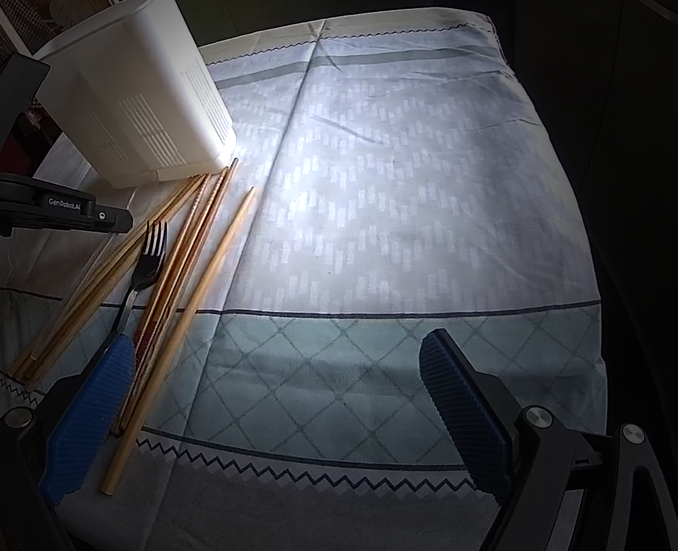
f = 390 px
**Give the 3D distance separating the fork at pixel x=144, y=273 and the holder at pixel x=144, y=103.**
5.1 inches

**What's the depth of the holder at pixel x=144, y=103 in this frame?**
9.3 inches

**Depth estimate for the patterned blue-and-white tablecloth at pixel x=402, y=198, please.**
10.2 inches

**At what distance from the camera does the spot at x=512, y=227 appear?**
9.1 inches

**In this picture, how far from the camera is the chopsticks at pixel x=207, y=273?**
9.9 inches

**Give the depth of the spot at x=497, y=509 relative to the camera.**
6.1 inches

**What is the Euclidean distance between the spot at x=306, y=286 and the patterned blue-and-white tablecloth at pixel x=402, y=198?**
3.5 inches

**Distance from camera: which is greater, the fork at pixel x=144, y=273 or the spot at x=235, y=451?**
the fork at pixel x=144, y=273

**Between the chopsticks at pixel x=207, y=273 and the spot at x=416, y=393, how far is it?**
6.1 inches

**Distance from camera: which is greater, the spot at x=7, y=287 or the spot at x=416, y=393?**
the spot at x=7, y=287

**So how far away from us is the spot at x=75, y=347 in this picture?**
9.6 inches

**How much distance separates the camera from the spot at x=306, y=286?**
9.4 inches

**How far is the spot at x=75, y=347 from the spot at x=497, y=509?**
11.7 inches

